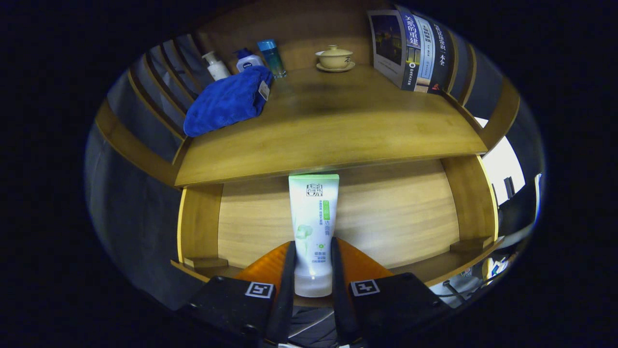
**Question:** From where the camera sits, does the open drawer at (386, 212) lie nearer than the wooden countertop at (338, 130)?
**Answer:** no

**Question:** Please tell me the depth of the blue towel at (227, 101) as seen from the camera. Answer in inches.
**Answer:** 8.2in

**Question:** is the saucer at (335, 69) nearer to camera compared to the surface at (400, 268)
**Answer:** no

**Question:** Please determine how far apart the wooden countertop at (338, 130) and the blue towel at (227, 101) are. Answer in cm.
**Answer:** 19.6cm

